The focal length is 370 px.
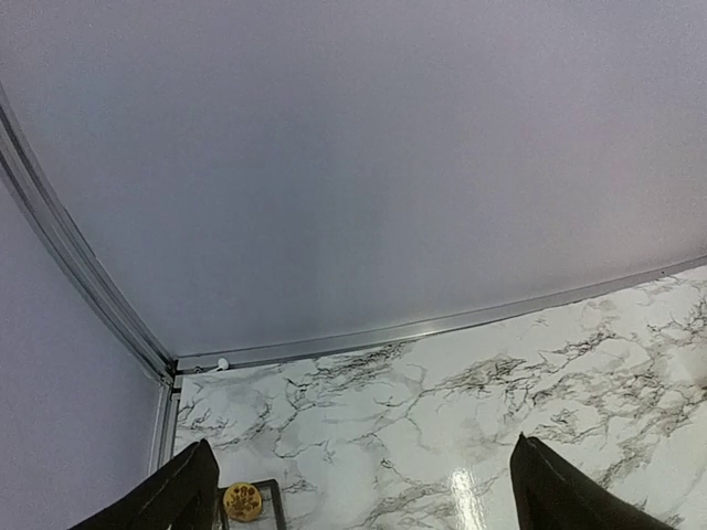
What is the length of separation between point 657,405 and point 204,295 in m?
0.561

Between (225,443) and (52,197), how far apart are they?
1.091 ft

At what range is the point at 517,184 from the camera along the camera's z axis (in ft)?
1.157

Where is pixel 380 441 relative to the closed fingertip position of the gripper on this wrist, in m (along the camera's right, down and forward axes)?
(0.020, 0.126, 0.275)

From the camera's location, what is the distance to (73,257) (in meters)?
0.324

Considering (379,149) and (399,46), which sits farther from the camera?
(379,149)

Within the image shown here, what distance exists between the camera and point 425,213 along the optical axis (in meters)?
0.367

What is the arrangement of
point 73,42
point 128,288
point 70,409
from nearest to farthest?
point 73,42 → point 70,409 → point 128,288

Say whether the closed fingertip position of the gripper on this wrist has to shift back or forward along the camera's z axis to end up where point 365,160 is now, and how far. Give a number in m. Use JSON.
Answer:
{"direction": "forward", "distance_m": 0.228}

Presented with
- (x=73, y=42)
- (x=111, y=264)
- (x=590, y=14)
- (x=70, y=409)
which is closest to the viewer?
(x=73, y=42)

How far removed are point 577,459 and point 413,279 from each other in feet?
0.909

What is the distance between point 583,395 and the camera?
36.3cm

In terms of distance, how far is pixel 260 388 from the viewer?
1.412 ft

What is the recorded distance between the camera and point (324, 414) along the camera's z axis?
1.307ft

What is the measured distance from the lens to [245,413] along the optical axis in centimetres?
40.7

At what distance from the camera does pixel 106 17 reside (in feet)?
0.648

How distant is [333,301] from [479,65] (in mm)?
300

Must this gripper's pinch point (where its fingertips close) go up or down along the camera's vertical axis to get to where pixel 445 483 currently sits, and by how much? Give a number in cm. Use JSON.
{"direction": "down", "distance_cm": 15.7}

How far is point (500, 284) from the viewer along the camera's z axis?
45.2cm

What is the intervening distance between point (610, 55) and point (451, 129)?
0.182 meters

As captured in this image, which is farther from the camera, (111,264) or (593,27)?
(111,264)

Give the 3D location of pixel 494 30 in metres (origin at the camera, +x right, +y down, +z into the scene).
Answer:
(0.109, -0.197, 0.246)

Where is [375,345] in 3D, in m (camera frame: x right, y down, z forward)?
(0.018, 0.090, 0.458)

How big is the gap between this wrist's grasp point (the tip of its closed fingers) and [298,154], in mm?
272

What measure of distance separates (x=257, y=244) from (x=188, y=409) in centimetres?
23.5

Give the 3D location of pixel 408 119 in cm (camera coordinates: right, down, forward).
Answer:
(4.1, -13.0, 29.8)

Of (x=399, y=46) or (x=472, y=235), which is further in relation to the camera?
(x=472, y=235)
